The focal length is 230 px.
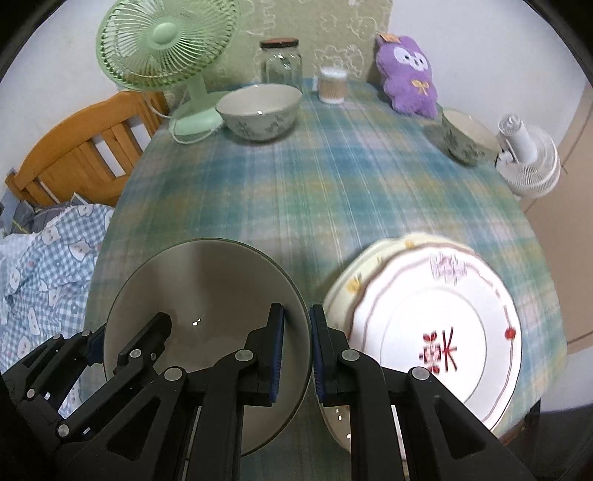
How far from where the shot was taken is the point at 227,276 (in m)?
0.139

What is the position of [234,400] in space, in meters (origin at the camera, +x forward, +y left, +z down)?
(0.056, 0.018, 0.044)

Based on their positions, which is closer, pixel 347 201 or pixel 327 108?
pixel 347 201

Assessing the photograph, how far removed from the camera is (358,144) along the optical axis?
313 mm

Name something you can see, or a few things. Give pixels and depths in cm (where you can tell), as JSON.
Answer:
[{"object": "large plain grey bowl", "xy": [208, 295], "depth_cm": 14.6}, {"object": "glass jar", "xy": [281, 60]}, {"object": "plaid tablecloth", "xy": [315, 185], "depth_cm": 27.0}, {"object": "purple plush", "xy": [409, 74], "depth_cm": 31.7}, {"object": "cotton-swab tub", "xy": [332, 84], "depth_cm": 34.6}, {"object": "smaller floral bowl", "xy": [463, 137], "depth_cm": 24.3}]

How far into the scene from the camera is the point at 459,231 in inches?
9.27

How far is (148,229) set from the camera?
24.7 cm

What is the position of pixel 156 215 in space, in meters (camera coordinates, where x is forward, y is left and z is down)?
(0.257, 0.181, -0.050)

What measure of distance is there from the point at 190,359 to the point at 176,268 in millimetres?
68

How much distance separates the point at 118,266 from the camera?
0.728 feet

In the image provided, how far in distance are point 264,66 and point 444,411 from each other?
1.598 ft

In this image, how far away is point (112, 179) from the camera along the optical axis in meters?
0.574

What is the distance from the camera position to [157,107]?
15.89 inches

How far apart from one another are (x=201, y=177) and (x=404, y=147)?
319mm

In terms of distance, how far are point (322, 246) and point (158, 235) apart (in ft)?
0.638

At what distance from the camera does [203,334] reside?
0.150 meters

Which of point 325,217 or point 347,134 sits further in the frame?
point 347,134

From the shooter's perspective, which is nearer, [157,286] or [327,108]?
[157,286]
